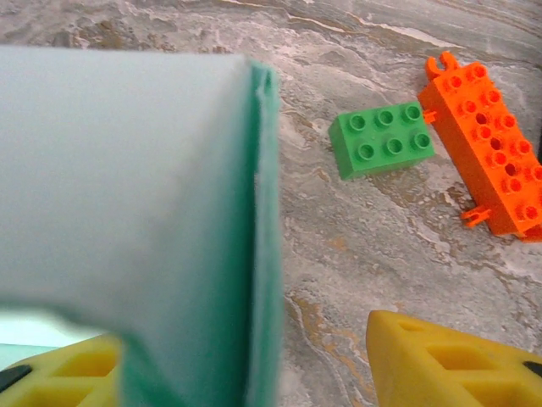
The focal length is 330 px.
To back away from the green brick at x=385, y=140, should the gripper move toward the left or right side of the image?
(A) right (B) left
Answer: (B)
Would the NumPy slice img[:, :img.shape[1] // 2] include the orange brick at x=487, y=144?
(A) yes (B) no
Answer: (B)
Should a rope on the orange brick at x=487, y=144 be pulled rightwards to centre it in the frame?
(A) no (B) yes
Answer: (A)
